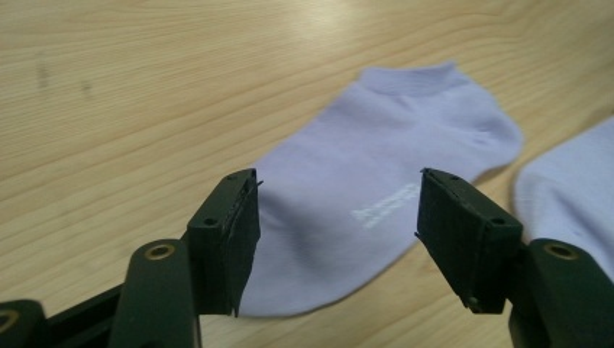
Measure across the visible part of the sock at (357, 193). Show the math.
Physical size ≈ 7.9 cm
Endpoints: (302, 129), (404, 249)
Apparent size = √((404 − 302)² + (249 − 129)²) = 157 px
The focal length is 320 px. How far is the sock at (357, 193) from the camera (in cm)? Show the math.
Depth = focal length × physical size / apparent size = 320 × 7.9 / 157 = 16.1 cm
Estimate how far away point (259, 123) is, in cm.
17.3
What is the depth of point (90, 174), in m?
0.152
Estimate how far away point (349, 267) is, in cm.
13.6
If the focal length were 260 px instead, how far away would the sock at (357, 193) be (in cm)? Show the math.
Depth = focal length × physical size / apparent size = 260 × 7.9 / 157 = 13.1 cm
